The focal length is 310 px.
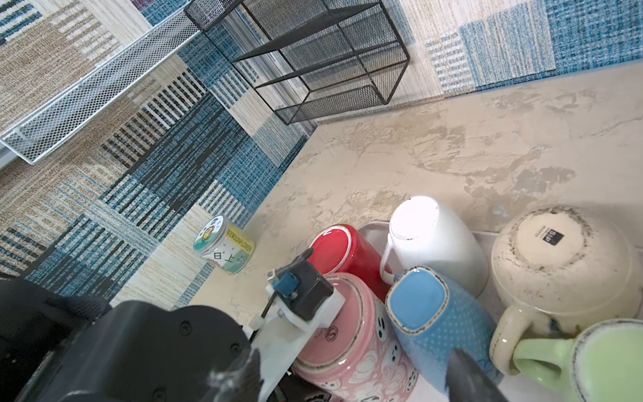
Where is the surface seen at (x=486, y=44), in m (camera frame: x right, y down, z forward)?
(0.284, -0.251, 0.500)

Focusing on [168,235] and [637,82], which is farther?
[168,235]

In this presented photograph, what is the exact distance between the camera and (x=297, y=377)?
25.0cm

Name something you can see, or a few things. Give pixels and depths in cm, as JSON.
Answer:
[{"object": "pink mug", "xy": [348, 351], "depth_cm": 23.7}]

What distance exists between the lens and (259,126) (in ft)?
2.87

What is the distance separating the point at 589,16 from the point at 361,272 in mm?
458

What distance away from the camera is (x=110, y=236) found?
689 mm

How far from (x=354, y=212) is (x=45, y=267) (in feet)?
1.90

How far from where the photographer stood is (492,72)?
526 millimetres

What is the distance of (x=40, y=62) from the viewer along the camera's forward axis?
1.998 feet

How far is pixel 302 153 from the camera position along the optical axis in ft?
2.77

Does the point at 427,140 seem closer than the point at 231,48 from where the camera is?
Yes

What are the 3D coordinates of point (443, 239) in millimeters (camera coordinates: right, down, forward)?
(113, 33, 276)

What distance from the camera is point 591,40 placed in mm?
409

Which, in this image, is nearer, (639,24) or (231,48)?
(639,24)

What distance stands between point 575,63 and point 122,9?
850 millimetres

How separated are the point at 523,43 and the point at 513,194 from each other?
0.874 feet

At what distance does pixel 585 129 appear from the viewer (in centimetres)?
35.4
